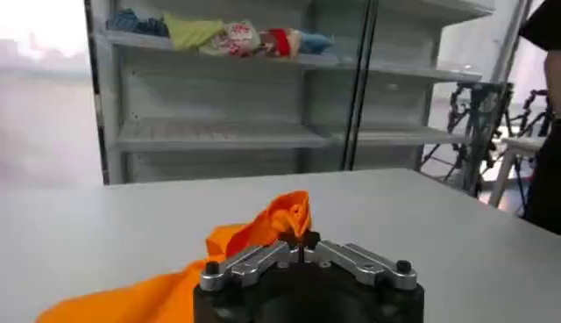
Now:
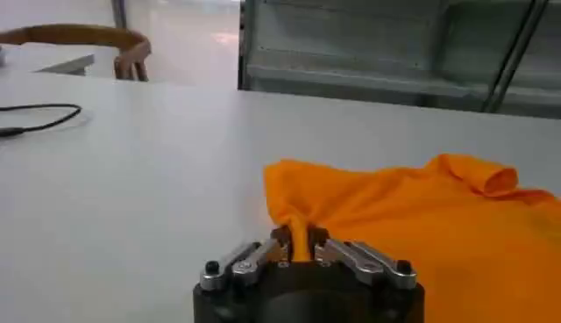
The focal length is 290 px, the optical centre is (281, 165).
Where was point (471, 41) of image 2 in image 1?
[327, 98]
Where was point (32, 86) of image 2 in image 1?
out of view
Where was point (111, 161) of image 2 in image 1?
out of view
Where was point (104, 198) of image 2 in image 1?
out of view
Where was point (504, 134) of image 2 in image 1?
[329, 199]
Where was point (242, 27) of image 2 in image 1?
[102, 106]
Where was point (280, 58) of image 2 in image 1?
[153, 129]
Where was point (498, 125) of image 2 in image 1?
[327, 189]
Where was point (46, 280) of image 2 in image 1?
out of view
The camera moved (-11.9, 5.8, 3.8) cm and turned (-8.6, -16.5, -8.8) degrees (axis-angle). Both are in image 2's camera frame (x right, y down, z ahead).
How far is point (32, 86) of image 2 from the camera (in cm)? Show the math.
Same point in image 1: out of view, so can't triangulate
Depth by eye ≈ 43.4 cm
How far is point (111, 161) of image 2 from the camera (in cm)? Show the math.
Same point in image 1: out of view, so can't triangulate
Depth by eye ≈ 28.1 cm
